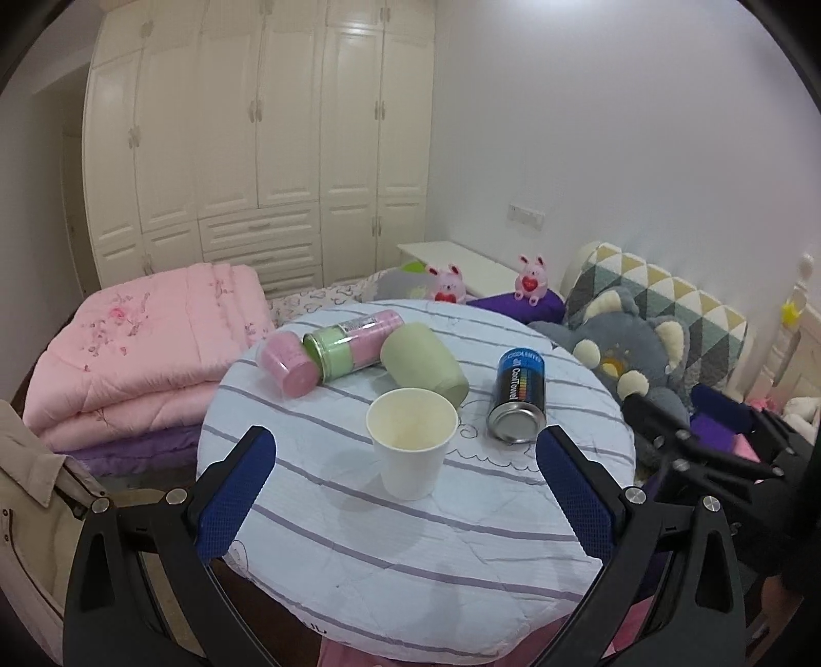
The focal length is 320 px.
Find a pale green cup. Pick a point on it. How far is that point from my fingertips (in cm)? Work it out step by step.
Where the fingertips would meet: at (403, 420), depth ≈ 13.1 cm
Pale green cup: at (426, 367), depth ≈ 35.3 cm
Ahead = object depth − fingertip depth = 35.3 − 13.1 = 22.2 cm
Right of the fingertips ≈ 2.5 cm
Down from the fingertips ≈ -0.2 cm
Straight-line distance = √(ahead² + right² + down²) = √(22.2² + 2.5² + (-0.2)²) = 22.3 cm
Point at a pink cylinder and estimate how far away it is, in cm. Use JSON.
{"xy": [287, 365], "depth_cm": 35.6}
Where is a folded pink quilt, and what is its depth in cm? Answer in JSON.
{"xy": [143, 349], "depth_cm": 68.0}
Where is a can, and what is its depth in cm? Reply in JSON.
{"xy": [518, 395], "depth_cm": 31.1}
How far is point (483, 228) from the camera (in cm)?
172.1
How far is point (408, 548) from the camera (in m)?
0.22
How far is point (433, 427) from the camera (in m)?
0.27
